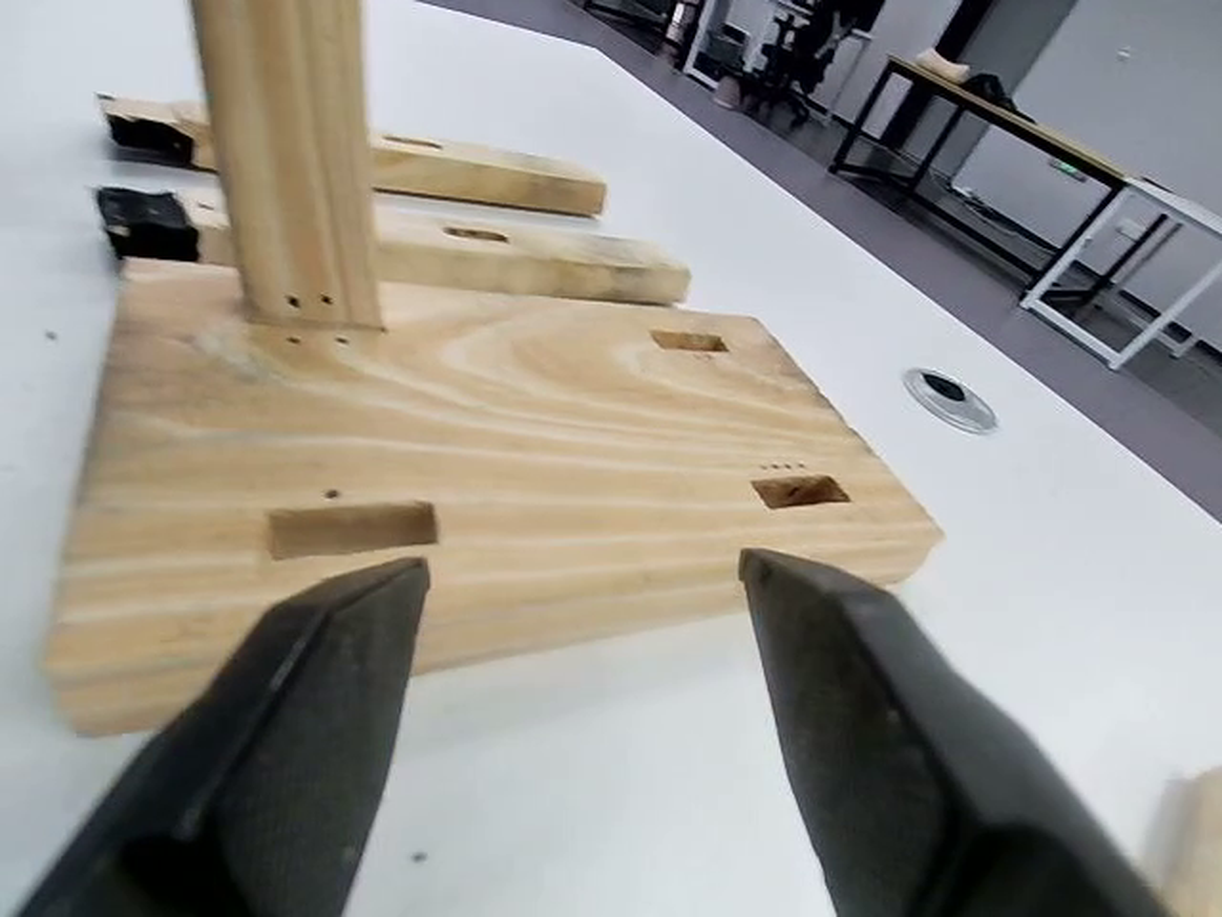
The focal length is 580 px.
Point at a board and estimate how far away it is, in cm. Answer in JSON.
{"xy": [583, 459], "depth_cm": 17.6}
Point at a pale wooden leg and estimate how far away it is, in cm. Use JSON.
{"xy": [281, 58], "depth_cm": 13.8}
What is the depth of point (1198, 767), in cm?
20.8
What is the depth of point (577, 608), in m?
0.152
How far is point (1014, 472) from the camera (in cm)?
31.3
